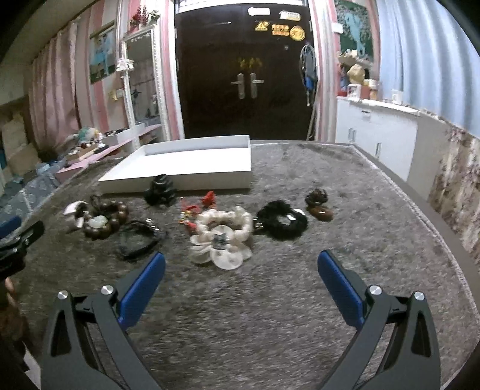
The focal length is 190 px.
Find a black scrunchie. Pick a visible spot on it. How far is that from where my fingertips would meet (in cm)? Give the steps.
Where the fingertips would meet: at (241, 248), depth ≈ 12.9 cm
Black scrunchie: at (267, 221), depth ≈ 22.6 cm
Ahead = object depth − fingertip depth = 22.6 − 12.9 = 9.7 cm
Right of the fingertips ≈ 3.2 cm
Down from the fingertips ≈ -0.6 cm
Total distance = √(ahead² + right² + down²) = √(9.7² + 3.2² + (-0.6)²) = 10.2 cm
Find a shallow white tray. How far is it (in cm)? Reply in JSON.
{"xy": [209, 163], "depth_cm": 42.9}
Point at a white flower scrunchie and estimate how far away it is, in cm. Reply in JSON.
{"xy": [222, 245], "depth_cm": 19.0}
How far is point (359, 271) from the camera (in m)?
0.157
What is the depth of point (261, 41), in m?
1.356
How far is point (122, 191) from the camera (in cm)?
32.9
